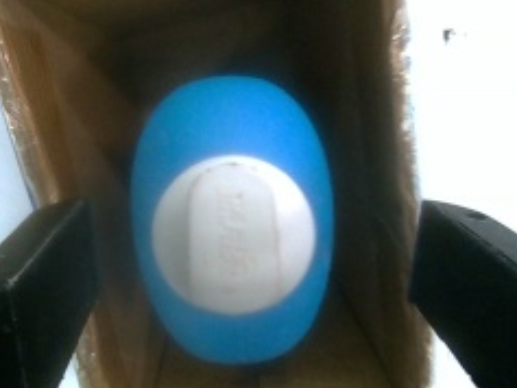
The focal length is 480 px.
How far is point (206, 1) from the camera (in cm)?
21.9
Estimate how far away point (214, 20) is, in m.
0.261
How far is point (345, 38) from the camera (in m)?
0.147
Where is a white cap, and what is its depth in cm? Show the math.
Position in the image: (234, 229)
Edge pixels: (234, 158), (234, 312)
Apparent size = 312 − 158 = 154 px
True size ≈ 3.1 cm
Distance from the camera = focal length × true size ÷ apparent size = 480 × 3.1 ÷ 154 = 9.7 cm
